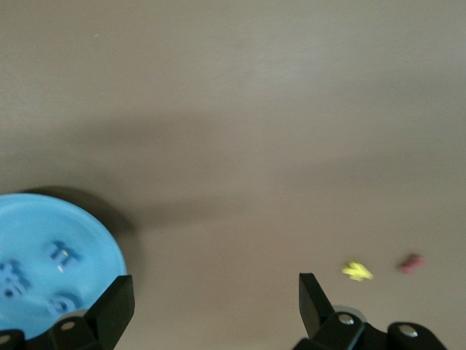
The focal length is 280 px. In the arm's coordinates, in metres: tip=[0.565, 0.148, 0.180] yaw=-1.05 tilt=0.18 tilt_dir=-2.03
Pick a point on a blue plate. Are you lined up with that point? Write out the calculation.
Blue plate: at (60, 257)
Spot straight below the gripper: (209, 186)
Error right in the picture: about -0.177 m
Error up in the picture: about -0.075 m
Picture right, in the arm's axes = (cos(yaw), sin(yaw)) = (cos(-1.05), sin(-1.05)) = (0.498, -0.867)
Picture up, in the arm's axes = (-sin(yaw), cos(yaw)) = (0.867, 0.498)
Move = error right * picture right + error up * picture up = -0.177 * (0.498, -0.867) + (-0.075) * (0.867, 0.498) = (-0.153, 0.116) m
Target = tip + move = (0.565, 0.148) + (-0.153, 0.116) = (0.412, 0.264) m
Length of the move = sqrt((-0.153)^2 + 0.116^2) = 0.192 m
Lined up (within 0.02 m)? 0.192 >= 0.02, so no
